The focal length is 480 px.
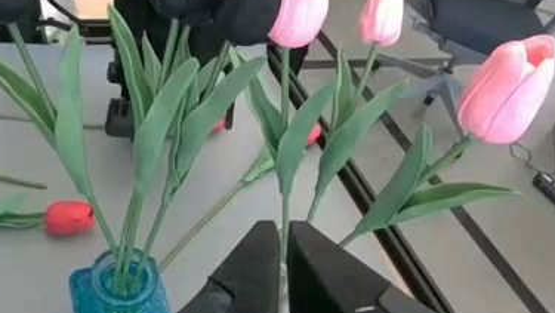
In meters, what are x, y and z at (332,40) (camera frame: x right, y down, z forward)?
(0.290, -0.630, 2.635)

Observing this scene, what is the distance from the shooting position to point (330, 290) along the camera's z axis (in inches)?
2.86

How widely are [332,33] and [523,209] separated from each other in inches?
51.47

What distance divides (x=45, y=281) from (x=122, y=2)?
0.884 ft

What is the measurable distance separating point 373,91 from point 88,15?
6.095 ft

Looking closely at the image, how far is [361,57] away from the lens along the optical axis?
2.589m

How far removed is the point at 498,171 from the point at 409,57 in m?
0.836

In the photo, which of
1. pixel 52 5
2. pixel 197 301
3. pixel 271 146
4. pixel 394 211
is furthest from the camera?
pixel 52 5

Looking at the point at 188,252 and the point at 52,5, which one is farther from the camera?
the point at 52,5

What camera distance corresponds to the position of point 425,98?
2453 millimetres

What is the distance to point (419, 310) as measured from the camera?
0.067 metres

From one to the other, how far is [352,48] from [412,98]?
1.461ft

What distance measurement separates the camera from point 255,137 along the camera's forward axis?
2.111 feet

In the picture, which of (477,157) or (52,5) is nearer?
(52,5)

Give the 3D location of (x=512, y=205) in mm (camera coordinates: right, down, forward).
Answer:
(1001, 209, 2129)

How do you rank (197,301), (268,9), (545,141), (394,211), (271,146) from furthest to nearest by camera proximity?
(545,141) > (271,146) > (394,211) > (268,9) > (197,301)

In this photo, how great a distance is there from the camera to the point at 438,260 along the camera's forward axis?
178.4 centimetres

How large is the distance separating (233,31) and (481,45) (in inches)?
73.51

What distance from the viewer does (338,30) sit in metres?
2.742

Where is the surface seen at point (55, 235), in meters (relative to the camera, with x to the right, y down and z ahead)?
(-0.221, 0.078, 0.457)

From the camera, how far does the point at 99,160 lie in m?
0.538

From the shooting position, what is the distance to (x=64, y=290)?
0.423m

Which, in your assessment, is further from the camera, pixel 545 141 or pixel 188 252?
pixel 545 141
